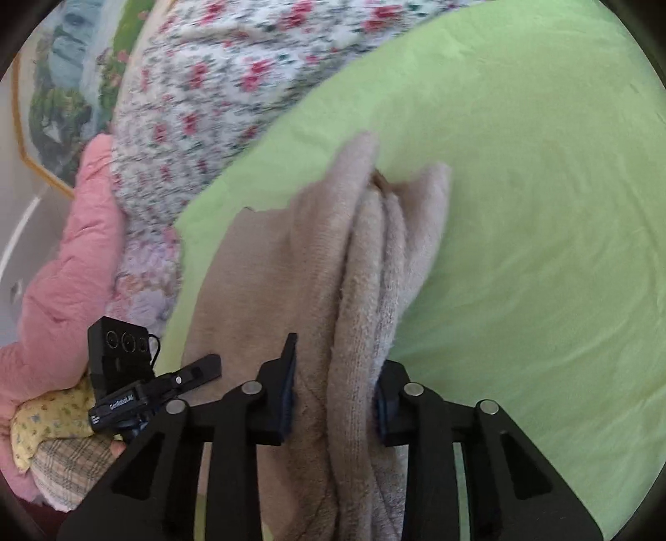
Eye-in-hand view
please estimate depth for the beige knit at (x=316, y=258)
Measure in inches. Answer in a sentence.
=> The beige knit at (x=316, y=258) has a depth from the camera of 4.1 inches.
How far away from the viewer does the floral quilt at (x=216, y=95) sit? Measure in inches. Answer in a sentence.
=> The floral quilt at (x=216, y=95) lies at roughly 11.7 inches from the camera.
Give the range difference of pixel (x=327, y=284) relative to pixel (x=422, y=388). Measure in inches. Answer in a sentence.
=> Along the optical axis, pixel (x=327, y=284) is offset behind pixel (x=422, y=388) by 0.9 inches.
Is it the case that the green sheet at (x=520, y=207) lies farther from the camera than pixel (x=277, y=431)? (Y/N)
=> Y.
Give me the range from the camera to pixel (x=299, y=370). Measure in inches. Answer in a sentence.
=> The distance from the camera to pixel (x=299, y=370) is 3.6 inches.
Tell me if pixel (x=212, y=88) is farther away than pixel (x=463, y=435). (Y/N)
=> Y.
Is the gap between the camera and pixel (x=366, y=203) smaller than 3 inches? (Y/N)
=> N.
